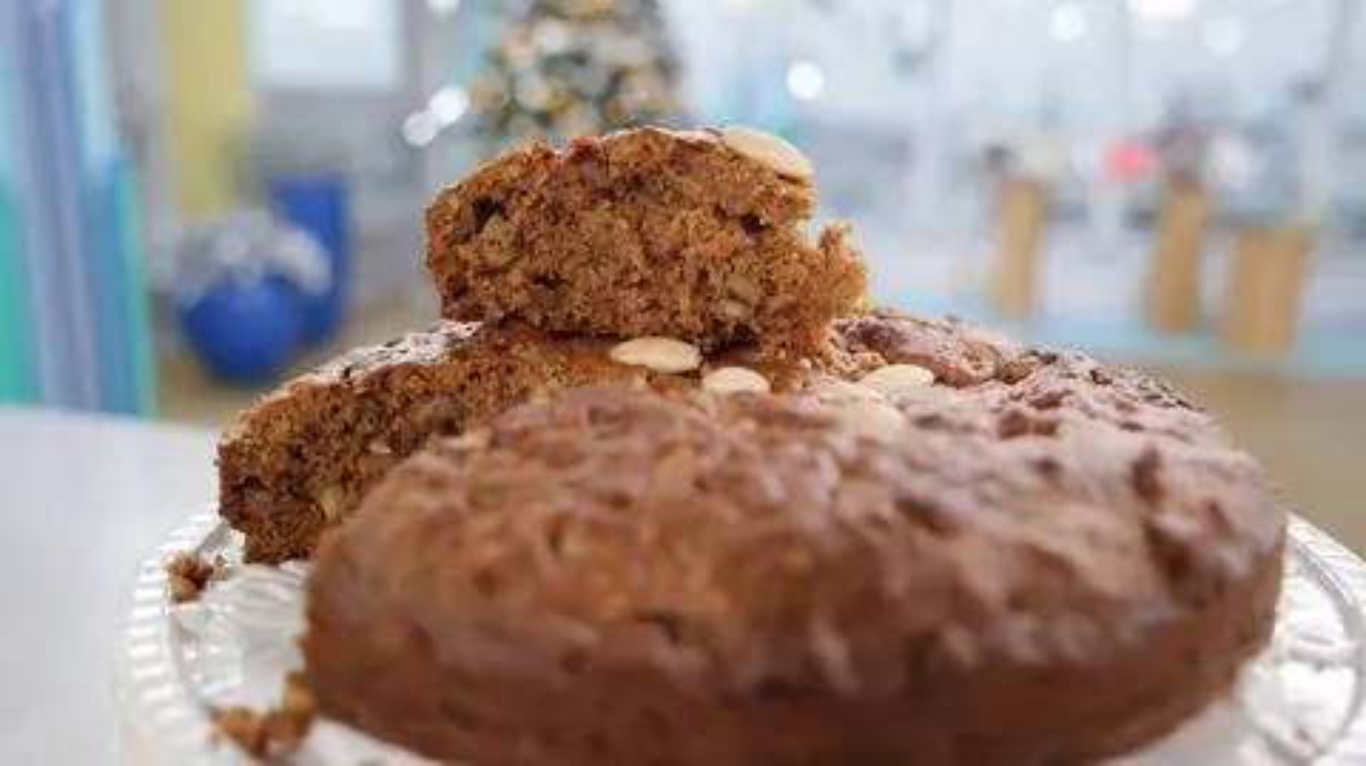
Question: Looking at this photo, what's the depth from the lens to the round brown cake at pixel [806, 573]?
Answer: It's 50.7 cm away.

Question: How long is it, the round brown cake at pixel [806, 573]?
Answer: I'd guess 21.0 cm.

